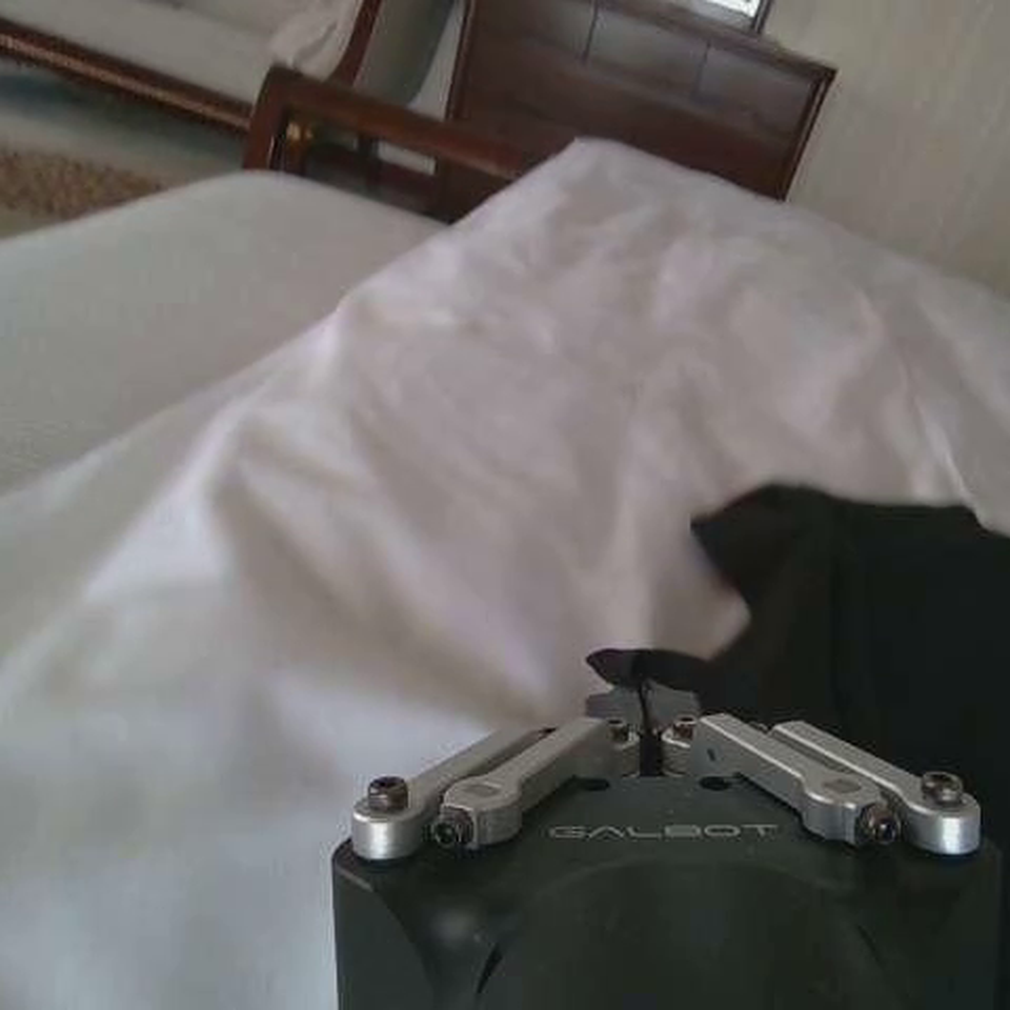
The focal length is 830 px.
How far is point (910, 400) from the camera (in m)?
0.63
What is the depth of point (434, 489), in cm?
34.2
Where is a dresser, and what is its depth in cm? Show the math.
Position in the image: (647, 74)
Opposite edges: (459, 54), (817, 115)
Apparent size = √((817 - 459)² + (115 - 54)²) = 363 px
True size ≈ 115.4 cm
Distance from the camera = focal length × true size / apparent size = 830 × 115.4 / 363 = 263.9 cm
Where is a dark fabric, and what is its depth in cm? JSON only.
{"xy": [941, 642], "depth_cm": 34.0}
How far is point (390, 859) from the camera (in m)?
0.13
